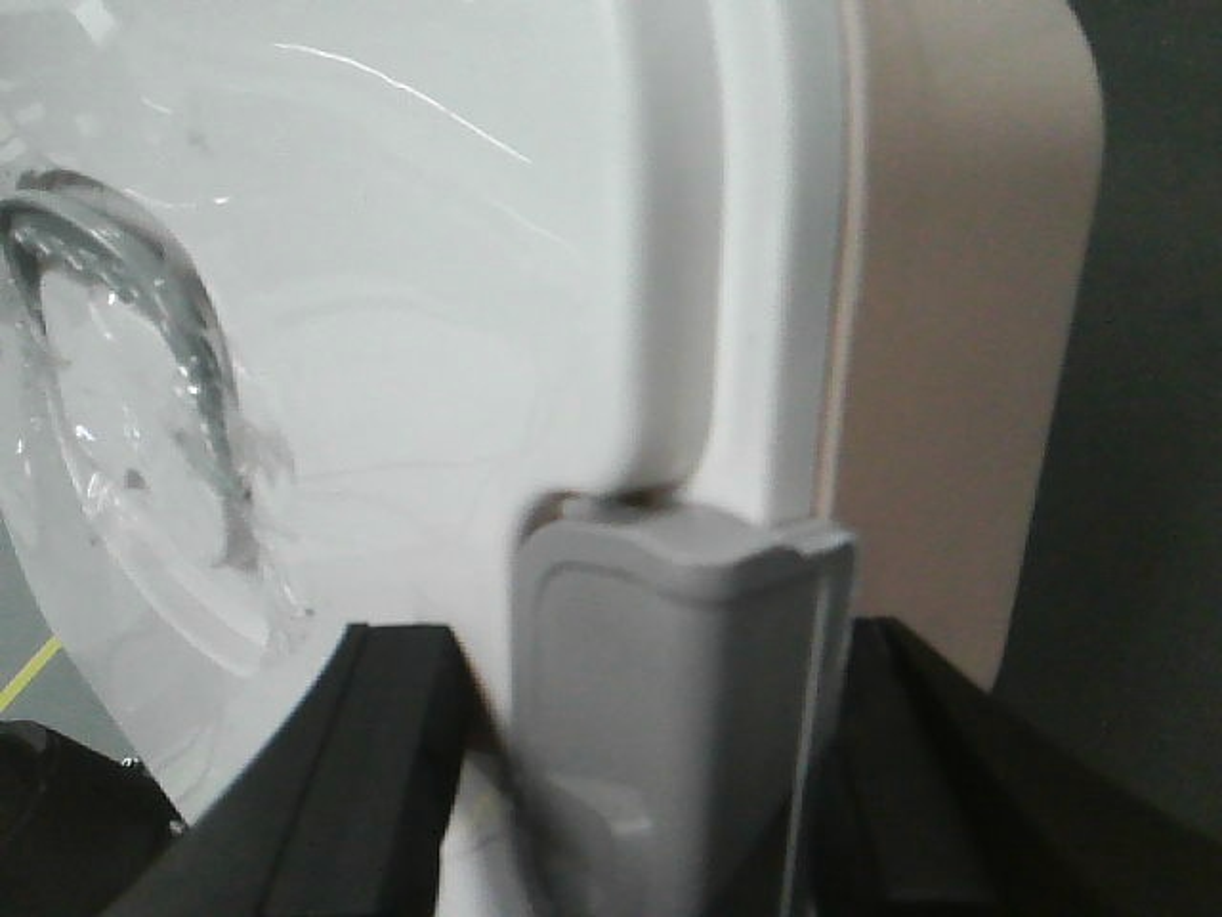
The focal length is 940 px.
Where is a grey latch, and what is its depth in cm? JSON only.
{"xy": [680, 631], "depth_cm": 7.5}
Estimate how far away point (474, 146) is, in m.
0.086
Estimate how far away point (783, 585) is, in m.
0.078
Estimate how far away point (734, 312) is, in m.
0.079
